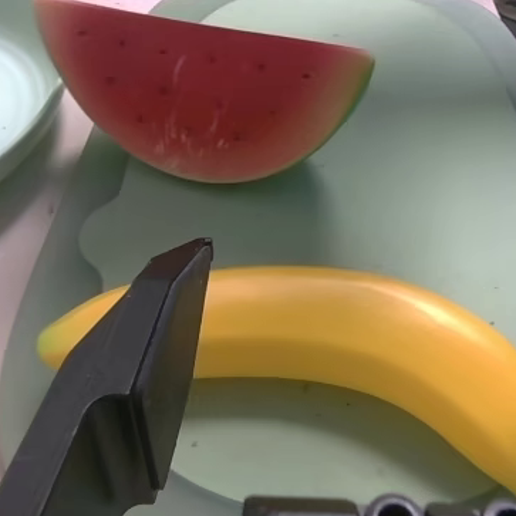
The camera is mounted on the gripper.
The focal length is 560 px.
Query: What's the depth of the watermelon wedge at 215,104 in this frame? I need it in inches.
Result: 7.5 inches
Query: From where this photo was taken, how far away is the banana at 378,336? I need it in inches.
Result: 5.9 inches
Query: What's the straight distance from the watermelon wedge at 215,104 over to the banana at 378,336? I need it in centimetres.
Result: 9.7 centimetres
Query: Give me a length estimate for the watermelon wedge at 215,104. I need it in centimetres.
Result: 9.9 centimetres
